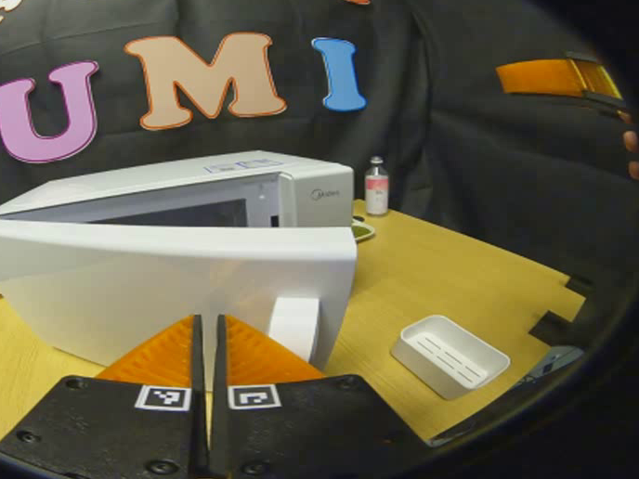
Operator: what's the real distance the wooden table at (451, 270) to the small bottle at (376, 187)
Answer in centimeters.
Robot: It comes to 33.5 centimeters.
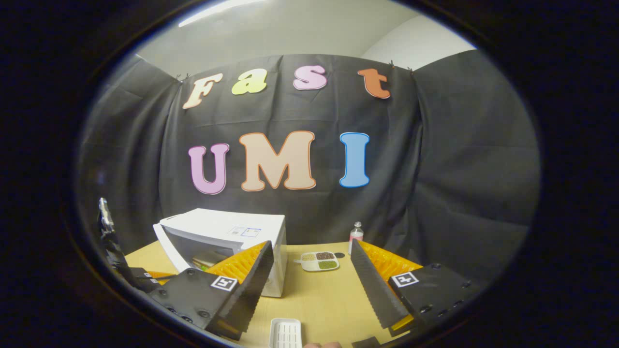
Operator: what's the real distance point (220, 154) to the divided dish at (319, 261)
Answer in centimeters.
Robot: It comes to 75.0 centimeters.
